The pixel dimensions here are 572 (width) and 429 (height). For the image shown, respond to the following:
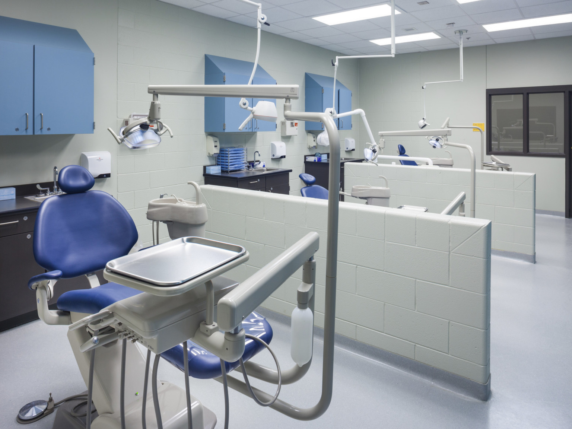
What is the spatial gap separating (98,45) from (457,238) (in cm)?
366

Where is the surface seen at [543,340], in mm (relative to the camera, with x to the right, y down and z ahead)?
(1781, 870, 2875)

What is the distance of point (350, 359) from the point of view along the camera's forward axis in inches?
104

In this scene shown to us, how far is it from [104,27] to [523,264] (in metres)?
4.92

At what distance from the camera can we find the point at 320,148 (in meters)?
7.38

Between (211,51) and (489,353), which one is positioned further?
(211,51)

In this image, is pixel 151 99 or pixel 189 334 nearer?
pixel 189 334

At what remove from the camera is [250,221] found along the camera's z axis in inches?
127

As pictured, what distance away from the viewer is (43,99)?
130 inches

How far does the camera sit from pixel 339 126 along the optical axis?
6961mm

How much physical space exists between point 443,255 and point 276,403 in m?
1.39

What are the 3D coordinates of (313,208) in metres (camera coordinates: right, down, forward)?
(0.19, -0.04, 2.82)

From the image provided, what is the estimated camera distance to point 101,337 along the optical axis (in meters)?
1.21

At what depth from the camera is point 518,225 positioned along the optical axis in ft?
14.9

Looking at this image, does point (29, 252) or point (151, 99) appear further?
point (151, 99)

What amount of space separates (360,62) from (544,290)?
20.0ft

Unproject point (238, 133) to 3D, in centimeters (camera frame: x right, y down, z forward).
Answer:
(-65, -110, 567)

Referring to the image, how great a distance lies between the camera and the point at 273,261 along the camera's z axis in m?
1.14

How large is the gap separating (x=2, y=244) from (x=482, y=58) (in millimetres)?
7523

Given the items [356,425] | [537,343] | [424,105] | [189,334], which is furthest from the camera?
[424,105]

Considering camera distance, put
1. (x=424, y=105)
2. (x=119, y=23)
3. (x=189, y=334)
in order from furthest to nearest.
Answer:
(x=424, y=105)
(x=119, y=23)
(x=189, y=334)

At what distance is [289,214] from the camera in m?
2.96

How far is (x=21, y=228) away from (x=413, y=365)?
9.41 feet
